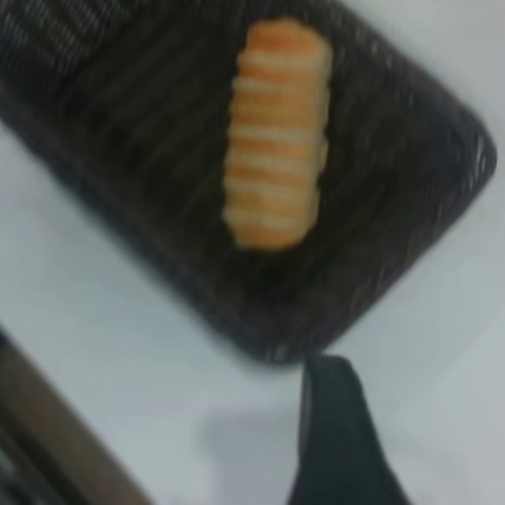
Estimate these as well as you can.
<question>Can u tell how long the bread is
No need to be exact. Write numbers in words.</question>
<answer>One hundred forty-six millimetres.</answer>
<question>Check whether the width of the bread is under 20 millimetres. True or false?</question>
<answer>False.</answer>
<question>Need the farther of the dark woven wicker basket and the bread from the camera.</question>
<answer>The dark woven wicker basket.</answer>
